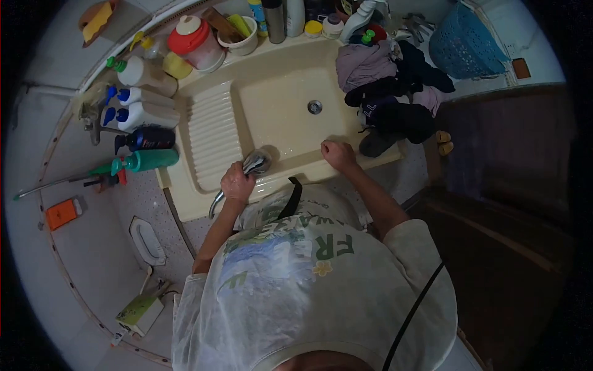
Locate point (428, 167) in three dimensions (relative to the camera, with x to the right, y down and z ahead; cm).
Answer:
(107.9, -11.3, 123.0)

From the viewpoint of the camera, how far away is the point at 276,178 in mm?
583

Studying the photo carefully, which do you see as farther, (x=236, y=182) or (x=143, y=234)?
(x=143, y=234)

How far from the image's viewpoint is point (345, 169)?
50.1 cm

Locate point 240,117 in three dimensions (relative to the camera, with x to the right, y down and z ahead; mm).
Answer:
(-208, -253, 697)

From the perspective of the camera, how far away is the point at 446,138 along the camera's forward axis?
47.98 inches

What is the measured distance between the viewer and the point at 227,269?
0.243m

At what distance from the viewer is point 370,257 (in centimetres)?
22.6

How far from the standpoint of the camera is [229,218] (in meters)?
0.469

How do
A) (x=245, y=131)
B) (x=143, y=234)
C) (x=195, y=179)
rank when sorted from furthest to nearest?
(x=143, y=234), (x=245, y=131), (x=195, y=179)

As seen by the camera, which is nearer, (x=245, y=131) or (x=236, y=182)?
(x=236, y=182)

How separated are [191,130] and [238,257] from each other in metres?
0.528

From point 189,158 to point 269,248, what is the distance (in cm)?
48.3

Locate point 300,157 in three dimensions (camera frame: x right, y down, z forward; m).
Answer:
(0.028, -0.095, 0.744)

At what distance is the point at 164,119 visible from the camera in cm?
46.0

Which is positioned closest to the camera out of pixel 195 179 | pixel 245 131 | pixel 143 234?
pixel 195 179

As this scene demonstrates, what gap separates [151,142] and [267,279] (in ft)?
1.580

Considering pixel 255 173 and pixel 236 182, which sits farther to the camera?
pixel 255 173

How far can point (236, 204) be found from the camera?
51.5cm

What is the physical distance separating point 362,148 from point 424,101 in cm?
38.8

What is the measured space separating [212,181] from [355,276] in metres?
0.528

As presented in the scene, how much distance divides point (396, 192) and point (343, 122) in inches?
36.19

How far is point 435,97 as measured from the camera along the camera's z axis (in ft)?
1.769
